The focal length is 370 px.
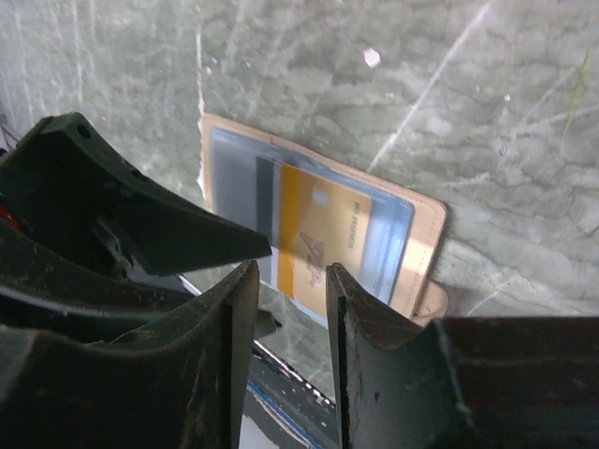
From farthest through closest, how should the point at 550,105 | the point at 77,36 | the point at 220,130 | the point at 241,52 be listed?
1. the point at 77,36
2. the point at 220,130
3. the point at 241,52
4. the point at 550,105

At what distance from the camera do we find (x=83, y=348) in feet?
0.115

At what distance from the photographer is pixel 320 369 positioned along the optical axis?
25.6 cm

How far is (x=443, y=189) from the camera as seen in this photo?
15.1cm

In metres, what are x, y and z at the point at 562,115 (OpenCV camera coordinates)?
(0.082, -0.034, 0.117)

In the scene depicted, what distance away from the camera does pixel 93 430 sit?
3.7cm

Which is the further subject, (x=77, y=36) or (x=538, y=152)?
(x=77, y=36)

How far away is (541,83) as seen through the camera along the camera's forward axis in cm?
11.7

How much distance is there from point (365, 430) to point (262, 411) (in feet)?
1.007

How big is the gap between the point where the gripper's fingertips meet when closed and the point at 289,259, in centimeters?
7.7

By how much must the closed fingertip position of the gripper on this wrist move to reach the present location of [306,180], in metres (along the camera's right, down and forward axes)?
(0.003, -0.039, 0.047)

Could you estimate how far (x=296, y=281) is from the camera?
0.229 m

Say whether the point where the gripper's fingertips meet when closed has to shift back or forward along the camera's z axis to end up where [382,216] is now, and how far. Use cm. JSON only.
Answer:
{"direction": "forward", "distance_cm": 2.1}

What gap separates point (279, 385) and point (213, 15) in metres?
0.269

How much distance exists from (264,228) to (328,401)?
13.6cm

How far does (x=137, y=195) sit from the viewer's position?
0.606ft

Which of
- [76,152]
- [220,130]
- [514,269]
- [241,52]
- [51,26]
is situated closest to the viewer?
[514,269]

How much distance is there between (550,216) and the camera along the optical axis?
129 mm

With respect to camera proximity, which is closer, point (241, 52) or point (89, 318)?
point (89, 318)

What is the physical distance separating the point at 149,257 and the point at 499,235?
0.594ft

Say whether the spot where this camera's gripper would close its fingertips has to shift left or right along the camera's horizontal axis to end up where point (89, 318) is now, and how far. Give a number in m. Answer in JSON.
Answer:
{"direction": "left", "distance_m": 0.079}

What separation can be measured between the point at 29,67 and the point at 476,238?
511 millimetres

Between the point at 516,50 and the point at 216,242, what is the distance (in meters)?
0.165

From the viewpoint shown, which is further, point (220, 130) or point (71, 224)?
point (220, 130)

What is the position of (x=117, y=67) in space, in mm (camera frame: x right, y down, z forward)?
(-150, -122, 289)

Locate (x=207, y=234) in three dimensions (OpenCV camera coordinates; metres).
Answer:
(-0.055, 0.007, 0.206)

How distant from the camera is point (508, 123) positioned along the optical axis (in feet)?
0.417
